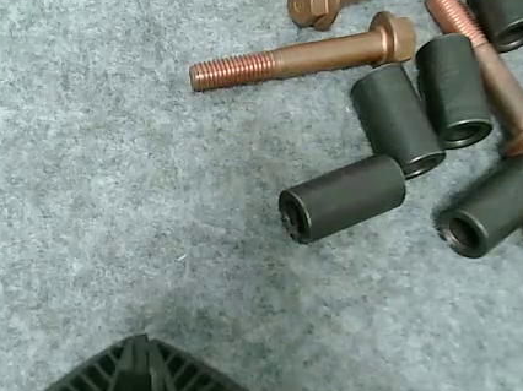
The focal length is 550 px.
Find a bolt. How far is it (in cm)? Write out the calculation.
Position in the image: (301, 60)
Opposite edges: (189, 72), (414, 33)
Size in pixels = √((414 - 189)² + (72 - 33)²) = 228 px
Physical size ≈ 7.6 cm
Depth = focal length × physical size / size in pixels = 550 × 7.6 / 228 = 18.3 cm
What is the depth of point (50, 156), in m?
0.180
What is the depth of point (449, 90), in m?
0.178
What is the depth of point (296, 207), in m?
0.166
